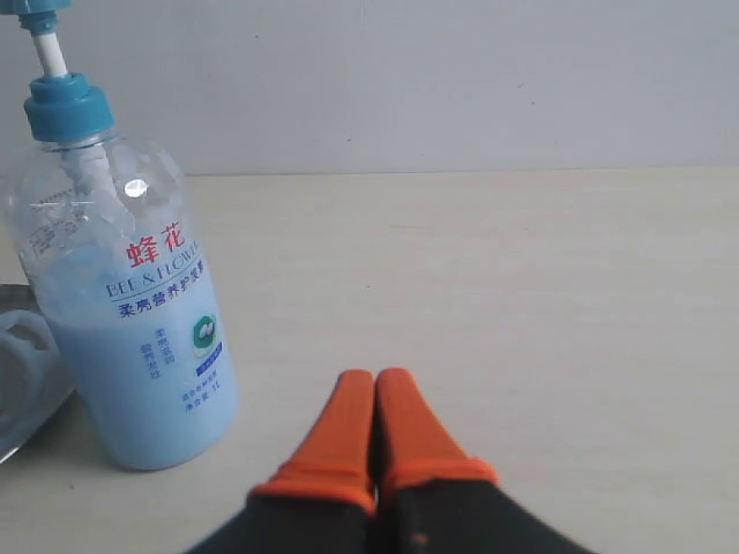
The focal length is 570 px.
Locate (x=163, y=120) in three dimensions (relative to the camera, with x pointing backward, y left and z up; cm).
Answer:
(-71.3, 25.4, 16.8)

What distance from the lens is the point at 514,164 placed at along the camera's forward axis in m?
0.69

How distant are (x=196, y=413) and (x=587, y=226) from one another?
1.351ft

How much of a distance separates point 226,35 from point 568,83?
0.39m

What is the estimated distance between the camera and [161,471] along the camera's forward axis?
0.35m

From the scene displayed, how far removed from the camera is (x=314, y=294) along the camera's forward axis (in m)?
0.50

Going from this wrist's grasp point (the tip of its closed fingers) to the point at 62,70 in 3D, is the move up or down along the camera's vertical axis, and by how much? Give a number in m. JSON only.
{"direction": "up", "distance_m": 0.119}

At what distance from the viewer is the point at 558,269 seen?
50.8 cm

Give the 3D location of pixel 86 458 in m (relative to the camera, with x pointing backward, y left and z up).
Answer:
(-0.360, 0.177, -0.128)

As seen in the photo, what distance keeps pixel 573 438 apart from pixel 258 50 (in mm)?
524

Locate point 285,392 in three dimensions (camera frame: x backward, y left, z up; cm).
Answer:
(-39.6, 5.7, -9.6)

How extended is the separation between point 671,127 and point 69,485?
26.22 inches

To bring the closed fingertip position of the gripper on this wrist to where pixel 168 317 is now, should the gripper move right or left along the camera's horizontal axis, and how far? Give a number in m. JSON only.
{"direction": "left", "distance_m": 0.107}

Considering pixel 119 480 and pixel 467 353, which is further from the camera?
pixel 467 353

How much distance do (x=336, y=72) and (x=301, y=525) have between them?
0.64 meters

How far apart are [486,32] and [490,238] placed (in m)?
0.23

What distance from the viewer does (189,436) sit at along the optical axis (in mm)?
345

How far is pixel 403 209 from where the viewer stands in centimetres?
62.5

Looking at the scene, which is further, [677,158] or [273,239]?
[677,158]

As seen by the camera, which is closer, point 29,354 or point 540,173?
point 29,354

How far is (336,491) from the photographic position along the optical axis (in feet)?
0.24

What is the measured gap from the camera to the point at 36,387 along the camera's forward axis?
0.42 m

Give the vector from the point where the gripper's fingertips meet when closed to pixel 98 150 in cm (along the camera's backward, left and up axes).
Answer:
(-15.5, 13.0, 8.4)

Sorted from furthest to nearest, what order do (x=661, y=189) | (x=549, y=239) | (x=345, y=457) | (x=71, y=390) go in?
(x=661, y=189) → (x=549, y=239) → (x=71, y=390) → (x=345, y=457)

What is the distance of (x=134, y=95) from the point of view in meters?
0.70

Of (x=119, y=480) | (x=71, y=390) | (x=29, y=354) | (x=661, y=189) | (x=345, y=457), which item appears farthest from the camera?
(x=661, y=189)

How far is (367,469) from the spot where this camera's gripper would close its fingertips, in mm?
27
